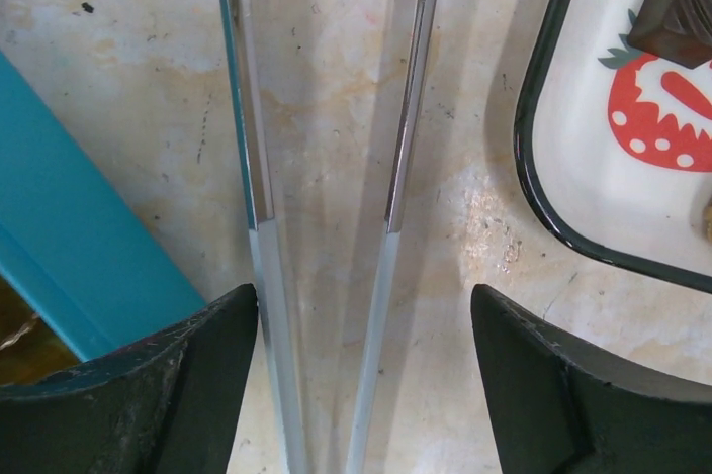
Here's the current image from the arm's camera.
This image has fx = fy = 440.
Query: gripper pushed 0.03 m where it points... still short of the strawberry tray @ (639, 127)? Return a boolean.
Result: True
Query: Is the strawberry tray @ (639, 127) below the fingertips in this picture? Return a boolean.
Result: False.
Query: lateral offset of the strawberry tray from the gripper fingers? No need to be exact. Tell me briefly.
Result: I'd say 0.10 m to the right.
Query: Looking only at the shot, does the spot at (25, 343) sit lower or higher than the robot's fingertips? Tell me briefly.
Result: In the shot, the spot at (25, 343) appears lower than the robot's fingertips.
